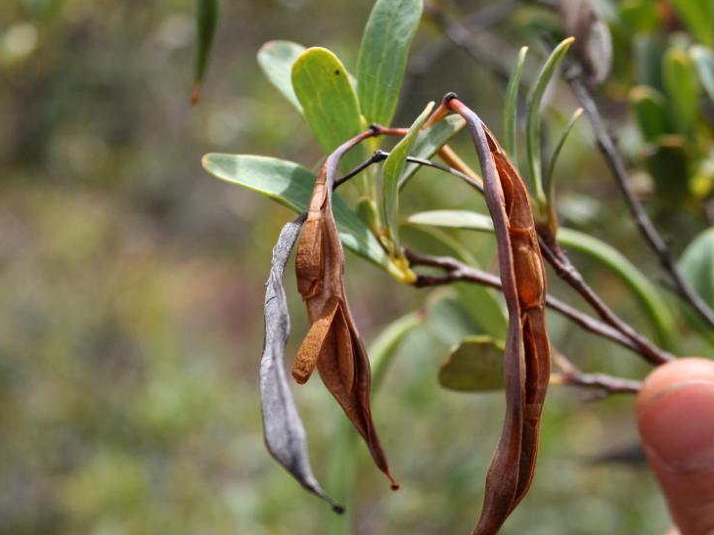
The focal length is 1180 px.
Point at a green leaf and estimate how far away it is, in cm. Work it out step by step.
Position in the image: (293, 195)
Edge pixels: (209, 154), (389, 263)
Size in the image = sqrt((389 - 209)^2 + (263 - 154)^2) = 210 px
True size: about 3.5 cm
Distance from the camera = focal length * true size / size in the image = 1180 * 3.5 / 210 = 19.7 cm
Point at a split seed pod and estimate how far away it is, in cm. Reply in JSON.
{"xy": [520, 333], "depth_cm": 15.7}
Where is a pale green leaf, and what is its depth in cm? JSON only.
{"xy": [387, 50], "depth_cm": 20.1}
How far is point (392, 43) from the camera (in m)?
0.201
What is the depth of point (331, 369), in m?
0.168
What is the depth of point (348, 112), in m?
0.199
